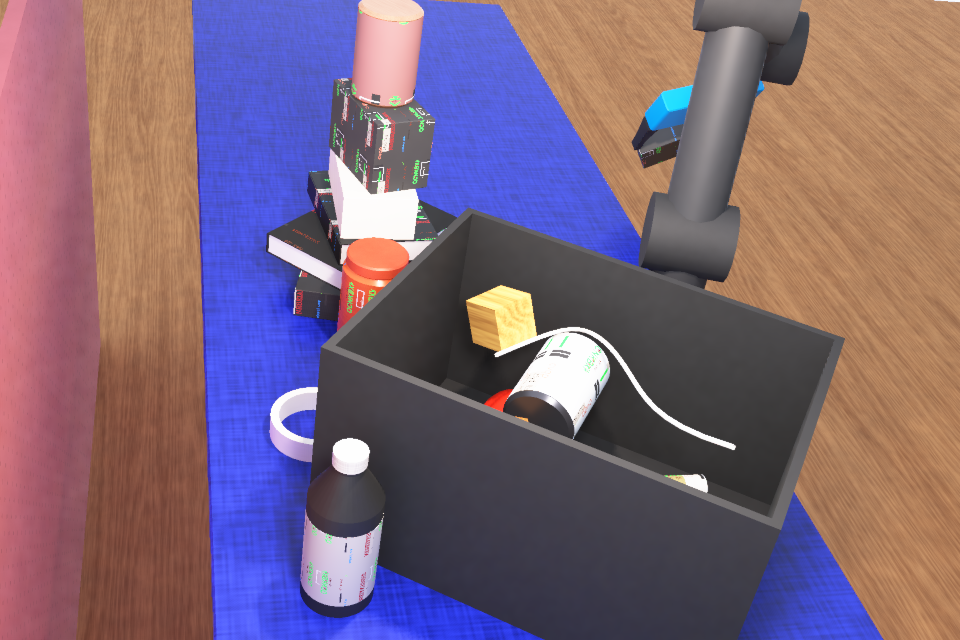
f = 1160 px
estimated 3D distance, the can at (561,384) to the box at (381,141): 385 mm.
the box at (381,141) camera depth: 1317 mm.
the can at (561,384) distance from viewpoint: 1108 mm.
